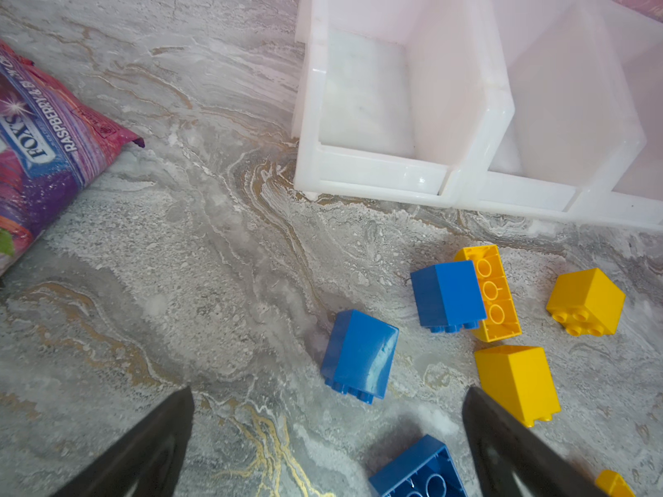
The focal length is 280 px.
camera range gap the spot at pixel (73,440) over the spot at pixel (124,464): 7.6 centimeters.
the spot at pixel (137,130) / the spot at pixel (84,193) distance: 5.1 centimeters.
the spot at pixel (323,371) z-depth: 17.7 centimeters.
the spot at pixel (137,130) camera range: 18.8 centimeters.
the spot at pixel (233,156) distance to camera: 20.2 centimeters.
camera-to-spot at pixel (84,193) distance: 16.9 centimeters.
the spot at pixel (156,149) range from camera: 18.8 centimeters.
